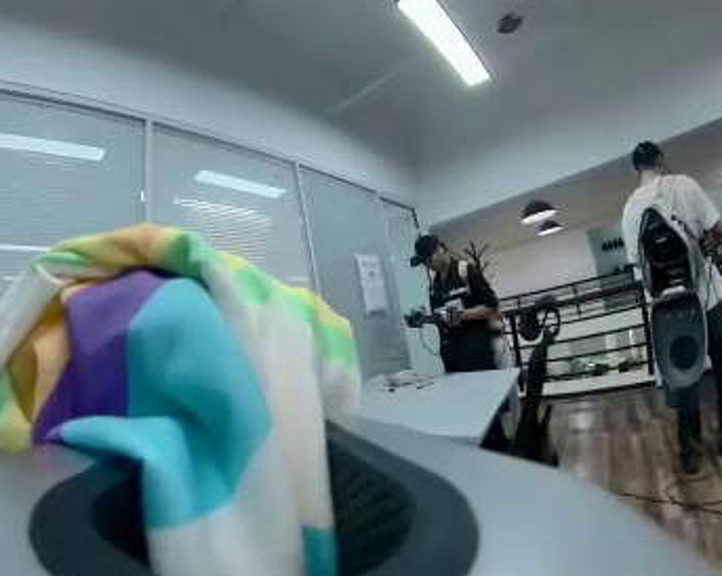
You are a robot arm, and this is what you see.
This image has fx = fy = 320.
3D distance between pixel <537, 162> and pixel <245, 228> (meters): 3.1
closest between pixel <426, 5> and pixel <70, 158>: pixel <70, 158>
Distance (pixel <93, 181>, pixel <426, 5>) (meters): 2.0
